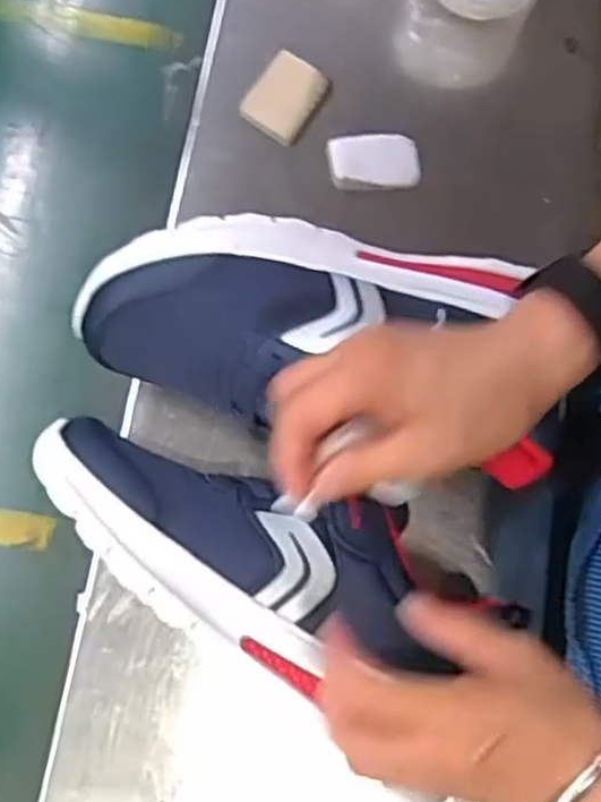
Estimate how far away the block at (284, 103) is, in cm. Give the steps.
Edge pixels: (309, 63), (260, 132)
Physical size ≈ 5.7 cm
Size in pixels = √((309 - 260)² + (132 - 63)²) = 85 px
Focal length ≈ 860 px
Distance from the camera = focal length · physical size / size in pixels = 860 · 5.7 / 85 = 57.7 cm
